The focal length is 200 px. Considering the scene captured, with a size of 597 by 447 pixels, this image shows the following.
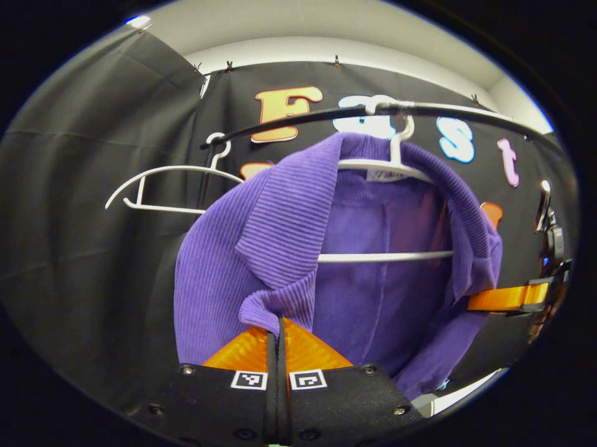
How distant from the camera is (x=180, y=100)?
0.624 metres

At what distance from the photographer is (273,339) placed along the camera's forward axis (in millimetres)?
96

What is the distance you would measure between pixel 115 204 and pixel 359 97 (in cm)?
97.6

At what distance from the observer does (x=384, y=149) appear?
0.164 metres

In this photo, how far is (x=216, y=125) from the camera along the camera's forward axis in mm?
723

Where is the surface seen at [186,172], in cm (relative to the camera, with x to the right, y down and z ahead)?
(-48.1, -25.6, 74.3)

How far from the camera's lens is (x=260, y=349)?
0.283 feet

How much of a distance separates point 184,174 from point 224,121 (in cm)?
31.9

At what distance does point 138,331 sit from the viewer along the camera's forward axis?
0.461 metres

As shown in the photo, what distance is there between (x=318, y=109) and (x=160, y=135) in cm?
62.5

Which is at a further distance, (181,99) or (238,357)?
(181,99)

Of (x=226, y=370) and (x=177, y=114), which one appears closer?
(x=226, y=370)

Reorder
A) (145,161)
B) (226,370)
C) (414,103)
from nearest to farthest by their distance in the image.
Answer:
(226,370)
(414,103)
(145,161)

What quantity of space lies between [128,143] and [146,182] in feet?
0.614

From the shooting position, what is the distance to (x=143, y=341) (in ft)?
1.535

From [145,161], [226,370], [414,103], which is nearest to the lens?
[226,370]

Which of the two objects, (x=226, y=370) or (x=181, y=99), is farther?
(x=181, y=99)

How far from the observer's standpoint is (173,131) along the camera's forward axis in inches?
24.63

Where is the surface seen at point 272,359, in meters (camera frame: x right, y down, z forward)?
(-0.011, 0.077, 0.077)

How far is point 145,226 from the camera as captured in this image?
556mm

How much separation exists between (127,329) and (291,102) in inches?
47.07

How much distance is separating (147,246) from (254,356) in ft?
2.348

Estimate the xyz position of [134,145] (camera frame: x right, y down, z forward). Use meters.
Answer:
(-0.552, -0.313, 0.457)
